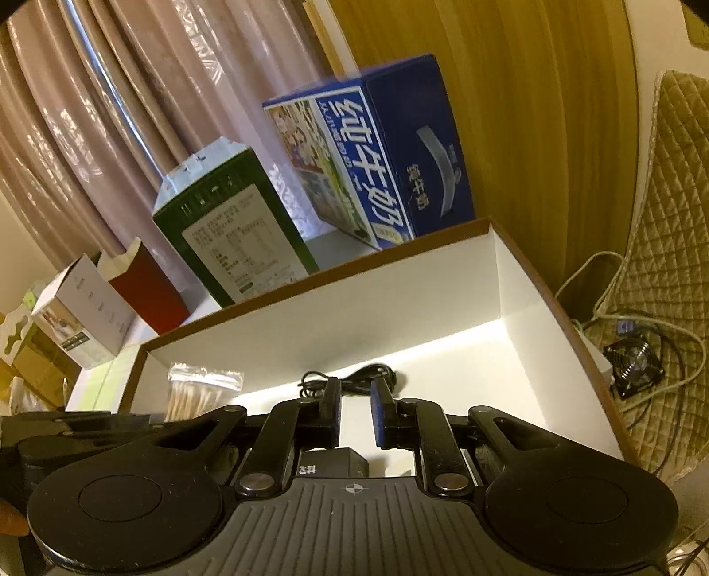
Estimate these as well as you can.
Operator: Check whether the distance from the camera to point column 363, row 328 is below 66 cm.
Robot: yep
Operator: Please report the distance between the lens and point column 222, row 177.
Robot: 30.0 cm.
Operator: Judging by depth only, is point column 89, row 391 nearer to the viewer than point column 157, row 378?
Robot: nope
Operator: Is point column 95, row 161 nearer the camera than point column 111, row 272, or is it the reverse?
Robot: Should be point column 111, row 272.
Operator: Check: point column 581, row 391 nearer than 9 cm to camera?
Robot: nope
Operator: How far apart, point to point, are point column 363, row 328 and point column 89, row 391?
Robot: About 59.6 cm, straight-line.
Operator: Checking: how far is point column 581, row 391 from point column 111, row 272?
Robot: I'd say 56.6 cm.
